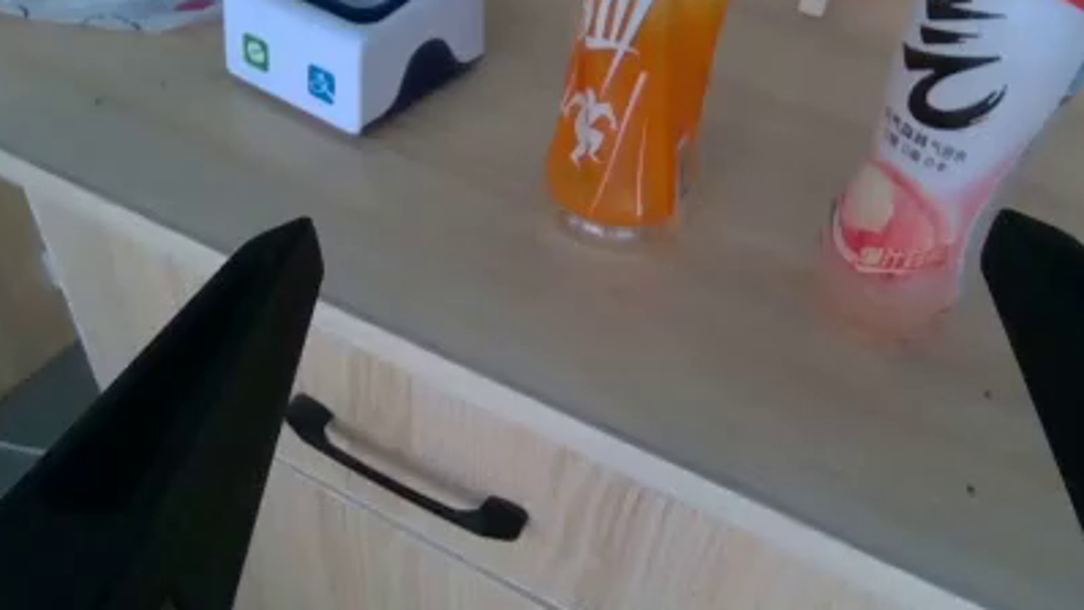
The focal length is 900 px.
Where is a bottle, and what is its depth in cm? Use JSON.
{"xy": [1011, 23], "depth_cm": 29.2}
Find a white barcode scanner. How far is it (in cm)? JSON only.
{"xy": [352, 17], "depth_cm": 43.6}
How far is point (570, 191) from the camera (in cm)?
40.6
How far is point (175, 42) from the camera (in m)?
0.53
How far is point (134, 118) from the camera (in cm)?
47.4
